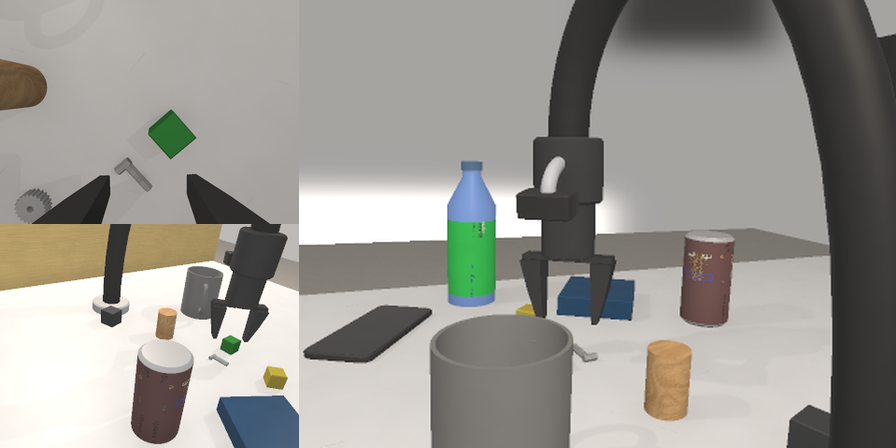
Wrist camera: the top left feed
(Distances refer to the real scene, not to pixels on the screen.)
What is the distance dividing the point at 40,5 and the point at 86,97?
3.50 inches

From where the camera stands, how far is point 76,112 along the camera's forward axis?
16.5 cm

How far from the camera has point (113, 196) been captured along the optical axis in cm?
17.4

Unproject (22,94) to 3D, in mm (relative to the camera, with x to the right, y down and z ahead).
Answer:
(-97, -13, 134)

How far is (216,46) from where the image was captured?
0.513 feet

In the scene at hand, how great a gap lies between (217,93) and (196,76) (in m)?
0.024

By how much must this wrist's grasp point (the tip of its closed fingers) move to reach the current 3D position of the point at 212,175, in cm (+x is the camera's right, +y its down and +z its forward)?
(6.1, 1.0, 4.5)

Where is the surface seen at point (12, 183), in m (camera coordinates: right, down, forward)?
(-0.135, 0.070, 0.175)

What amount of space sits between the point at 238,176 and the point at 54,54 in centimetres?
20.6

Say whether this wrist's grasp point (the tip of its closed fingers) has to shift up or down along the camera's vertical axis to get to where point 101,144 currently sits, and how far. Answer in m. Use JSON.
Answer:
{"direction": "up", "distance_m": 0.020}

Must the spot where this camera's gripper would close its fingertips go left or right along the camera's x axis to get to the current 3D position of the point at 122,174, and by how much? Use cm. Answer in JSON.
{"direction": "left", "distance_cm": 2.6}

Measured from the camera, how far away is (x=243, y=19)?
6.04 inches

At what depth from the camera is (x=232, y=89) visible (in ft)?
0.526

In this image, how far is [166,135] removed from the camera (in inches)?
5.45

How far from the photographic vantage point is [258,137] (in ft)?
0.540

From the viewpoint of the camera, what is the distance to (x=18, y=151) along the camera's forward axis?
0.171 meters

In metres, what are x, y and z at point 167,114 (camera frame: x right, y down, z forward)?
(0.015, 0.003, 0.148)

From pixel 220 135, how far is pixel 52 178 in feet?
0.549

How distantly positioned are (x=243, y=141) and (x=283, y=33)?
0.101 m

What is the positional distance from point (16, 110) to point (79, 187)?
95mm

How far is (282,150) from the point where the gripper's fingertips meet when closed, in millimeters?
133

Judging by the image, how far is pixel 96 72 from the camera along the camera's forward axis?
161 millimetres
